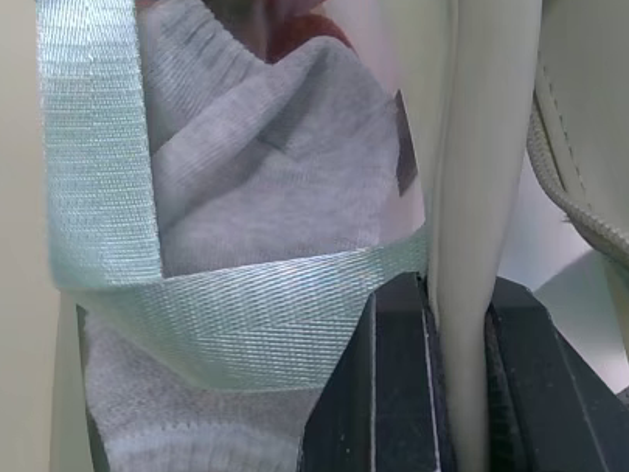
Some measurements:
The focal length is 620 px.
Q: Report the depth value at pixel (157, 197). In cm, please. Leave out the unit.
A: 13.1
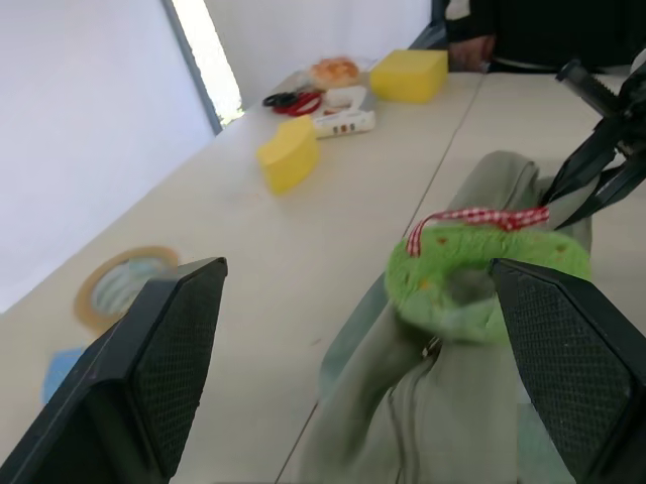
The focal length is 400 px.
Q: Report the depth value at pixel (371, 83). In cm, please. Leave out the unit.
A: 66.7
